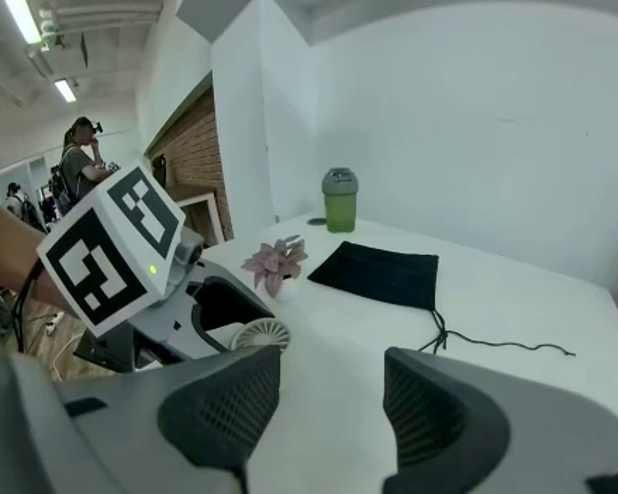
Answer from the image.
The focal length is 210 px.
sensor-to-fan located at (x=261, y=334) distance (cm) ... 20.2
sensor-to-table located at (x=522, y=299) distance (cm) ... 22.7
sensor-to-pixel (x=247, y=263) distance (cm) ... 28.7
